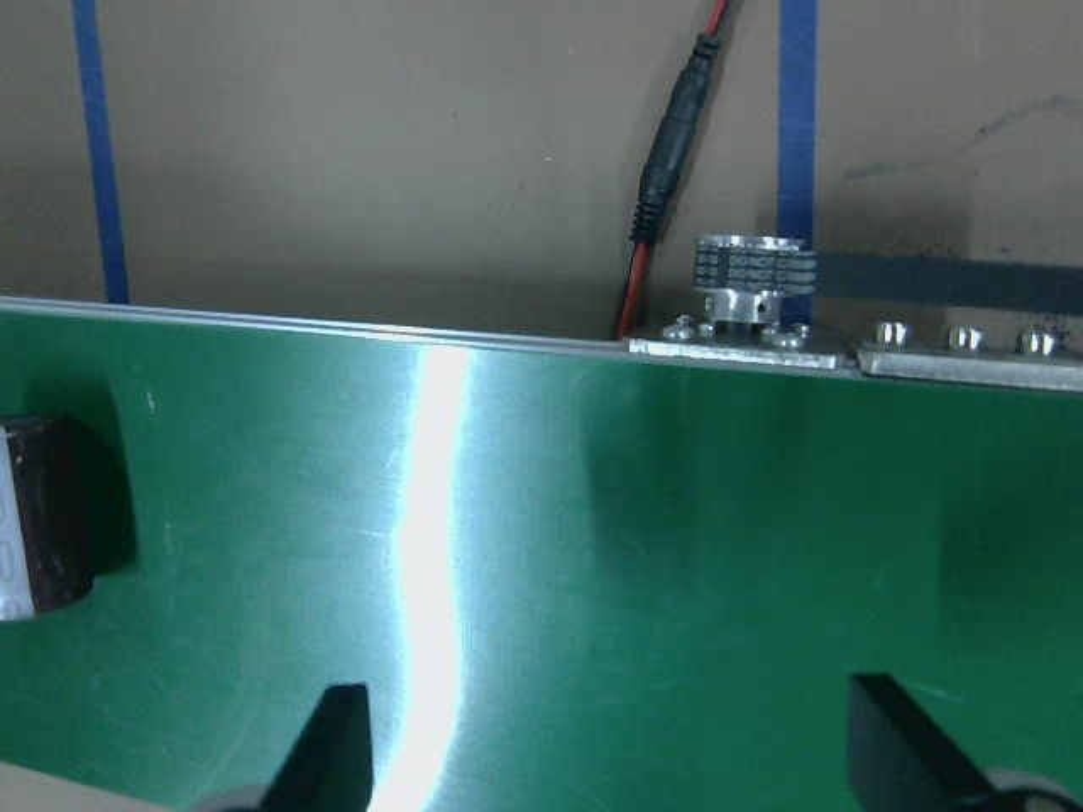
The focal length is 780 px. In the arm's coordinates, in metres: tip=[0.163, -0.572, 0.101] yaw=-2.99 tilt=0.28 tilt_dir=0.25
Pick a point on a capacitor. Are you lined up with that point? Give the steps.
Capacitor: pixel (46, 557)
Going straight down, the gripper lands at: (632, 629)
Offset right in the image ~ -0.160 m
Offset up in the image ~ 0.013 m
Image right, in the arm's axes = (cos(yaw), sin(yaw)) = (cos(-2.99), sin(-2.99)) = (-0.989, -0.151)
Image up, in the arm's axes = (-sin(yaw), cos(yaw)) = (0.151, -0.989)
Move = offset right * image right + offset up * image up = -0.160 * (-0.989, -0.151) + 0.013 * (0.151, -0.989) = (0.160, 0.011) m
New position = tip + move = (0.163, -0.572) + (0.160, 0.011) = (0.323, -0.561) m
Length of the move = sqrt(0.160**2 + 0.011**2) = 0.160 m
Lined up (within 0.02 m)? 0.160 >= 0.02, so no
